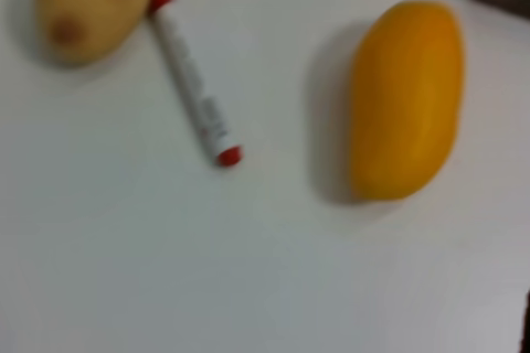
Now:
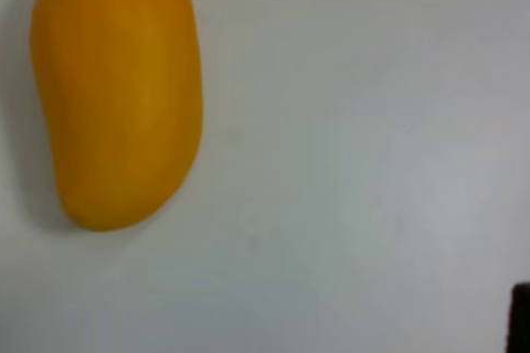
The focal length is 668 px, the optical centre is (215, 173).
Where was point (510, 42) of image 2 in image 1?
out of view
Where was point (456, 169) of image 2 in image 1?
out of view
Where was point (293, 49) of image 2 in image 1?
[491, 135]
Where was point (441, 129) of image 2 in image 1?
out of view
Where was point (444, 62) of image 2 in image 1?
out of view
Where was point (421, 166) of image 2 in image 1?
out of view
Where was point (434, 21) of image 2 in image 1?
out of view
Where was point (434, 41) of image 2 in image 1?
out of view
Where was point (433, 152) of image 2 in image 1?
out of view
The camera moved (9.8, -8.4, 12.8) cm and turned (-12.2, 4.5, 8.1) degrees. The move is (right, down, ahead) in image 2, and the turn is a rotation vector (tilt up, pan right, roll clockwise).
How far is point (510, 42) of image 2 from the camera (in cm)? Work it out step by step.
Match in image 1: out of view, so can't triangulate
Depth ≈ 32.6 cm
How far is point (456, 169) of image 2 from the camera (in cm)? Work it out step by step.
Match in image 1: out of view, so can't triangulate
Depth ≈ 31.1 cm
